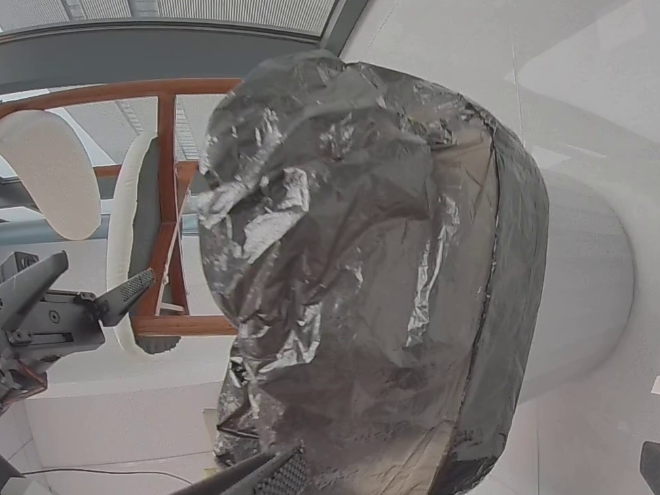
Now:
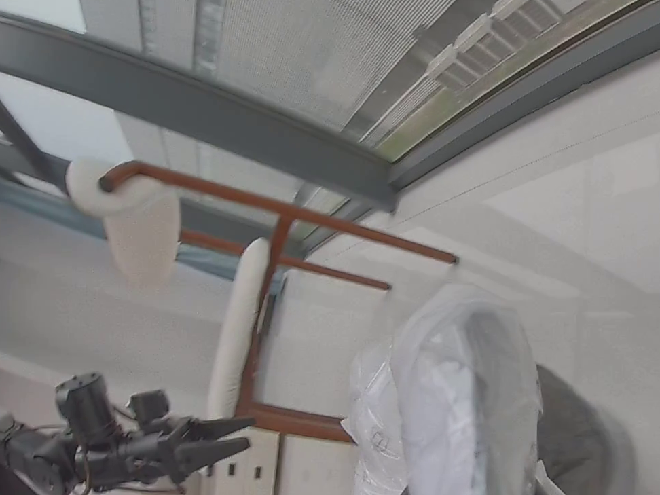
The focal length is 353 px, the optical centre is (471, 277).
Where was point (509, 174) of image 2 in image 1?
out of view
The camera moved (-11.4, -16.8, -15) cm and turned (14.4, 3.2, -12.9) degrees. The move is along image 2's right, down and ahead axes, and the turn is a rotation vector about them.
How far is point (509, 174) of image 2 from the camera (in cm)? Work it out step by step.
Match in image 1: out of view, so can't triangulate
Estimated depth ~ 74.8 cm
